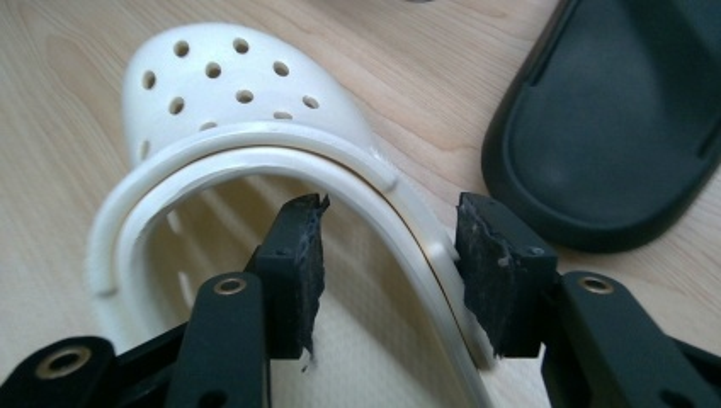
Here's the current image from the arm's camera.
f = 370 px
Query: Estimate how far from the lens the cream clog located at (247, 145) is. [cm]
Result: 8.8 cm
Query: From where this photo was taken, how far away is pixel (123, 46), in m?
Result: 0.256 m
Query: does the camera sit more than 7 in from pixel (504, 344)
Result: No
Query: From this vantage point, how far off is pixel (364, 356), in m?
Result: 0.153 m
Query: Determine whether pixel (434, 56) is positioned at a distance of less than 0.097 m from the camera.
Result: No
